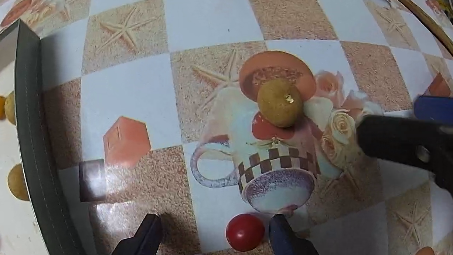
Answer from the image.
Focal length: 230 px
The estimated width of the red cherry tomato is 0.021 metres.
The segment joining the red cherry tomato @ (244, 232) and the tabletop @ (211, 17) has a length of 0.146 metres.
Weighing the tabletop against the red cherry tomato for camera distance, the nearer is the red cherry tomato.
